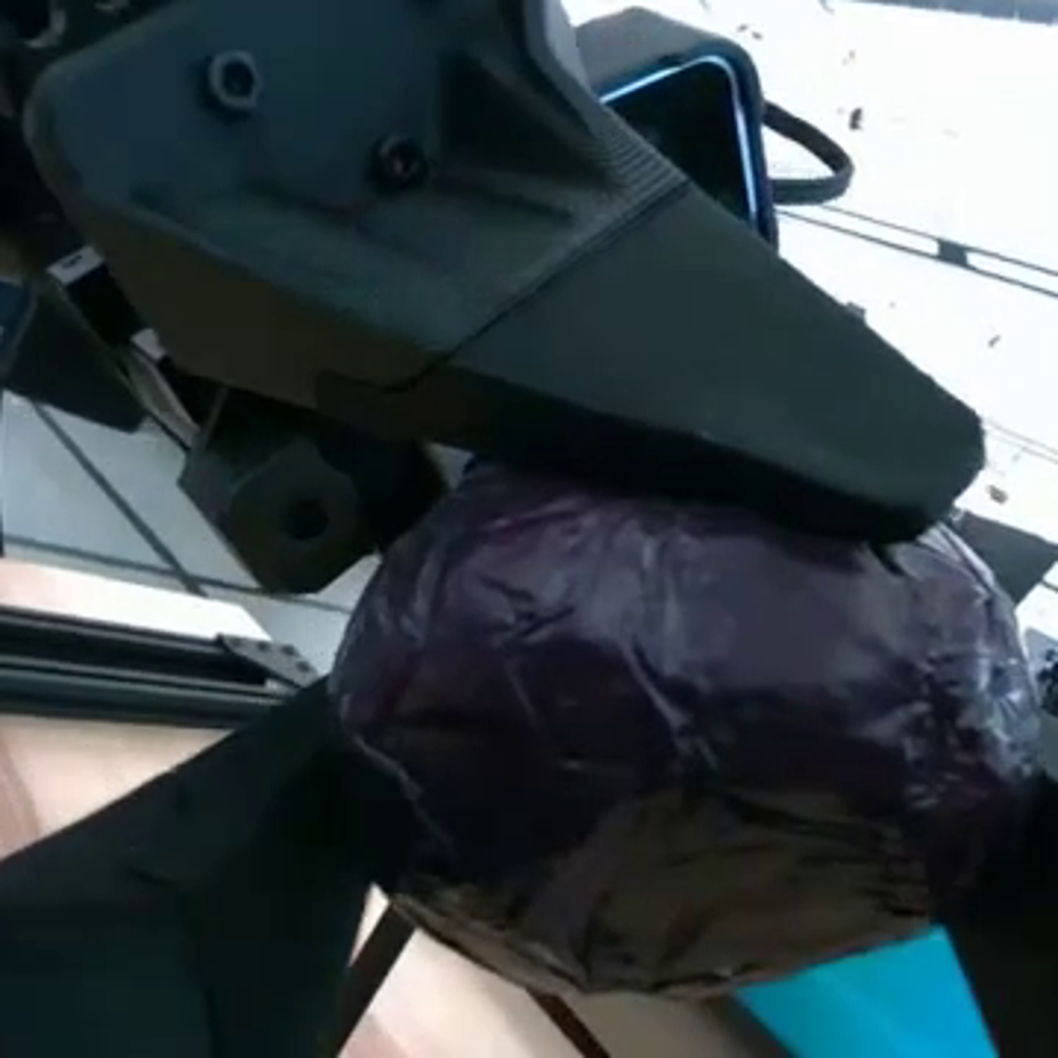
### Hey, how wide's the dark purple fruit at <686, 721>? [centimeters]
6 centimeters

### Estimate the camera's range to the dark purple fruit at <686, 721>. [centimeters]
Roughly 7 centimeters from the viewpoint.

